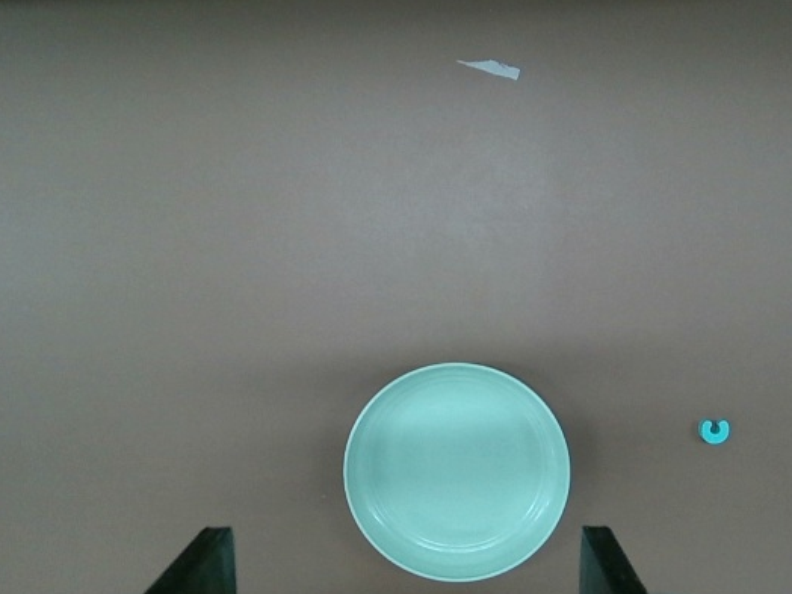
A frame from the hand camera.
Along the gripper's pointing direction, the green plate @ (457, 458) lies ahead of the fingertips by 36 centimetres.
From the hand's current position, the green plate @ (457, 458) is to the right.
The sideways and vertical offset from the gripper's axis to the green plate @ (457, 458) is 2 centimetres to the right and 10 centimetres down.
